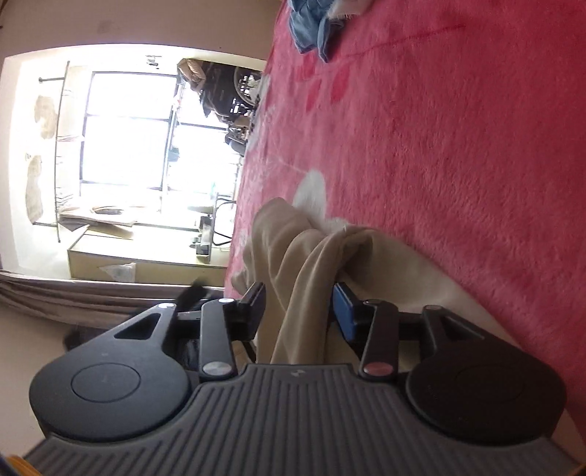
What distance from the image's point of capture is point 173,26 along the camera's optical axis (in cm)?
110.7

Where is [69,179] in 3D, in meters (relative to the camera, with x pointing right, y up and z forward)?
(-2.645, 0.579, 2.307)

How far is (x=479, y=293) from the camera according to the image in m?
0.094

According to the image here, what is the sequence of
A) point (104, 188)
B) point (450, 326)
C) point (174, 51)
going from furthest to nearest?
point (104, 188)
point (174, 51)
point (450, 326)

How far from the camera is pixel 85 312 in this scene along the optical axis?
126.2cm

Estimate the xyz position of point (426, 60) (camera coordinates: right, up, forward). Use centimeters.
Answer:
(7.7, 10.1, 12.8)

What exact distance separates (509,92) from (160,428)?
0.157 m

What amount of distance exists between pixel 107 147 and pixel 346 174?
3.491m

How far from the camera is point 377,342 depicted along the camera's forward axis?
0.228 ft

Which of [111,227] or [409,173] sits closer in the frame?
[409,173]

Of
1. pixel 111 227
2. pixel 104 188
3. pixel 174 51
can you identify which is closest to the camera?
pixel 174 51

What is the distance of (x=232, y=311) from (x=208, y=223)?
88.06 inches

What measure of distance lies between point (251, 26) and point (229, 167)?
2043 millimetres

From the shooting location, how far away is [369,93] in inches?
7.37

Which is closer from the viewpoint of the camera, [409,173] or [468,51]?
[468,51]

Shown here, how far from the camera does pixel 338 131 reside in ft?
0.770

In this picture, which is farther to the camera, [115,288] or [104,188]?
[104,188]

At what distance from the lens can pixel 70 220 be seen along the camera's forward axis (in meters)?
2.124

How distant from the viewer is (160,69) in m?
2.368

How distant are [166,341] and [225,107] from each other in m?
2.063

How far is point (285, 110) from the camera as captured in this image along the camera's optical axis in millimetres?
405

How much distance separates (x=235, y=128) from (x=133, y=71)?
6.098ft

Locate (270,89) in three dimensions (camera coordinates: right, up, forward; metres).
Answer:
(-0.058, 0.291, 0.518)
